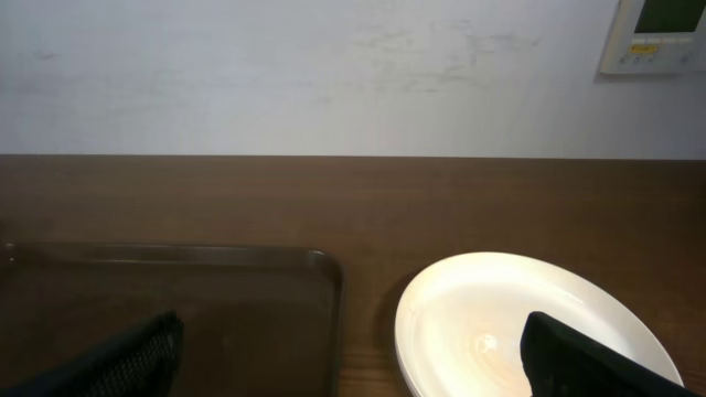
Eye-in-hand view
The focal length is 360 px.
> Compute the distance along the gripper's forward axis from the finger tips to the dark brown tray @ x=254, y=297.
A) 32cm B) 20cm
B) 20cm
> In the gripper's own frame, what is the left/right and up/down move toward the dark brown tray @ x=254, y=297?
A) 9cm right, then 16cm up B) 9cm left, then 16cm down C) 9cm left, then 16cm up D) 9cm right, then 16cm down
B) 9cm left, then 16cm down
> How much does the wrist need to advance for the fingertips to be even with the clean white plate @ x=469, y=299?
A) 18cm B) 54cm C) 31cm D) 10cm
A) 18cm
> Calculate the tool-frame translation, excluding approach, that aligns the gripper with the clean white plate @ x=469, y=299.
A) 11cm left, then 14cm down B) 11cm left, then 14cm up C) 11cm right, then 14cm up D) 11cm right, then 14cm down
D) 11cm right, then 14cm down
